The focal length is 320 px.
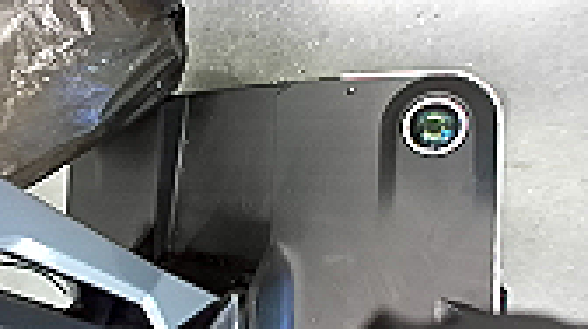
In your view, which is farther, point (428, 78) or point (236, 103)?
point (236, 103)

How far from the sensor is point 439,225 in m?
0.29

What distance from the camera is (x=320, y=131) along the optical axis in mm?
345

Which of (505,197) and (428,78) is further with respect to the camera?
(505,197)

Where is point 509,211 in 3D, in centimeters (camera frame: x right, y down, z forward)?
(34.6, 7.6, 50.7)

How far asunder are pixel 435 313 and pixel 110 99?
1.234 ft

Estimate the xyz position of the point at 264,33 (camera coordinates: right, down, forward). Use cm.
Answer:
(-6.1, -27.6, 66.4)

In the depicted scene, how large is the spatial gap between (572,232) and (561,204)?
44mm

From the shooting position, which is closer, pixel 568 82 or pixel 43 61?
pixel 43 61

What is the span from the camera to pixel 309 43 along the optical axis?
627 mm

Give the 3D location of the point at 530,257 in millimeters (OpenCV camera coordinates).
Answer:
(375, 148, 500)

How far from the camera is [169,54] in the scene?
1.235ft

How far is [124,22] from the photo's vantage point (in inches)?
13.09

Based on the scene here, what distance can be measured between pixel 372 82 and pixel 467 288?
0.21m

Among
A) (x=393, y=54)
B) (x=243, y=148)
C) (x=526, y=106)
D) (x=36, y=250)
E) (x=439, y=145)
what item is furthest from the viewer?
(x=393, y=54)

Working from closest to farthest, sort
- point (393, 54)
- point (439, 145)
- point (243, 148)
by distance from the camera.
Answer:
point (439, 145), point (243, 148), point (393, 54)

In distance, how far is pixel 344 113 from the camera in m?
0.33

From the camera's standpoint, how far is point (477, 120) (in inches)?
10.83

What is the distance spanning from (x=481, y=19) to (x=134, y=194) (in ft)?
1.99

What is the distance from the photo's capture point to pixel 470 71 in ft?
1.69

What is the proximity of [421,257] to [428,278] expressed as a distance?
2.0 centimetres

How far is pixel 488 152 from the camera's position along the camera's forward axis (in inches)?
10.82

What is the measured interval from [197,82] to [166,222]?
39.8 cm
